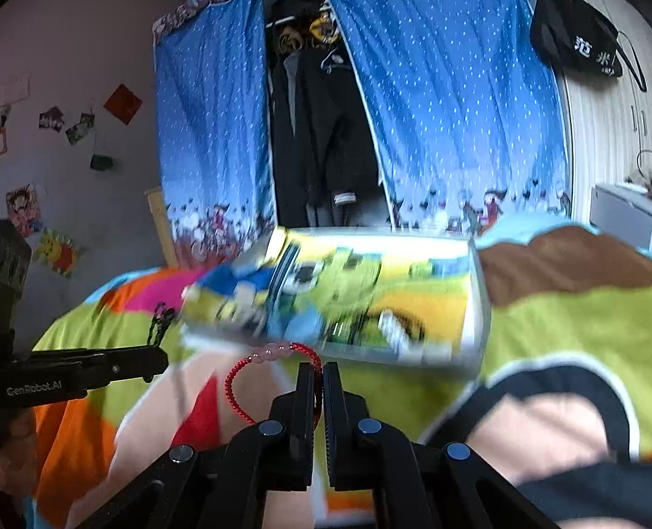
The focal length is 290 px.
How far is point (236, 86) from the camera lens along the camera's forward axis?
2.932 feet

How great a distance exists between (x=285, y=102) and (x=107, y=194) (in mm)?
1771

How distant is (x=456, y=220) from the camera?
0.875 metres

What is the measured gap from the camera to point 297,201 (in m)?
1.053

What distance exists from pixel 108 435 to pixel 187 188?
3.757 ft

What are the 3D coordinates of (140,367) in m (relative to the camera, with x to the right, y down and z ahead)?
(-0.115, 0.061, 0.142)

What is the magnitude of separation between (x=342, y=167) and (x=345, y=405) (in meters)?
0.998

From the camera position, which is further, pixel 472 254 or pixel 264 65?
pixel 264 65

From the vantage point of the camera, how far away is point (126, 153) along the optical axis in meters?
1.862

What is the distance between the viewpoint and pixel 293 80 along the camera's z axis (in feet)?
2.852

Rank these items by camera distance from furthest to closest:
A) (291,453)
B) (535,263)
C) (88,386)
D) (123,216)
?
(123,216), (535,263), (88,386), (291,453)

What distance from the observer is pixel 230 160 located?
1.035 meters

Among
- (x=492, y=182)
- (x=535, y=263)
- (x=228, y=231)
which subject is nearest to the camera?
(x=535, y=263)

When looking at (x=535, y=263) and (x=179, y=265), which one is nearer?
(x=535, y=263)

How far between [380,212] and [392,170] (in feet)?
1.402

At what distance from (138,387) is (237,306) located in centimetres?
17.9

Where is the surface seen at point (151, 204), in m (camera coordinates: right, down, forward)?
(-1.071, -0.401, 1.514)

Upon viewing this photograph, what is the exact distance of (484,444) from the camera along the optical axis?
0.166 metres

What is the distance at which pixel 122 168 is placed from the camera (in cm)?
184.4

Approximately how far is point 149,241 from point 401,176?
217.3cm

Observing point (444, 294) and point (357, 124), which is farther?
point (357, 124)

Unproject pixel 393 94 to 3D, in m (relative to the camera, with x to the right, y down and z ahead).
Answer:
(0.217, -0.548, 0.781)

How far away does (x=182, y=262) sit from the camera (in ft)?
4.154
